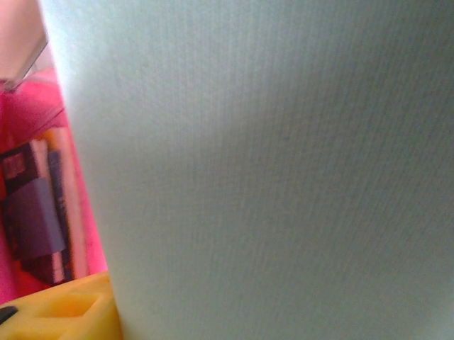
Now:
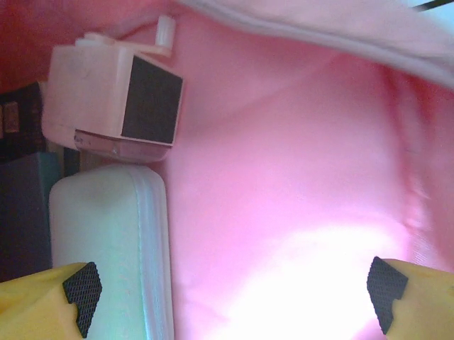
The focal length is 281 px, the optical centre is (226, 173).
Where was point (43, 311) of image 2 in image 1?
on the gripper
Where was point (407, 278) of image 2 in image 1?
on the gripper
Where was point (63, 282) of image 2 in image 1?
on the gripper
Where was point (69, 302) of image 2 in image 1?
on the gripper
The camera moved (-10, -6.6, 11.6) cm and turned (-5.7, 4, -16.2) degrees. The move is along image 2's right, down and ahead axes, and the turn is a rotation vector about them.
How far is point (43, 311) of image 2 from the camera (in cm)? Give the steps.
Same point in image 1: it moves with the camera, so can't triangulate
Depth ≈ 6.8 cm
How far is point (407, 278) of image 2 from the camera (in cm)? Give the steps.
Same point in image 1: it moves with the camera, so can't triangulate
Depth ≈ 7.3 cm
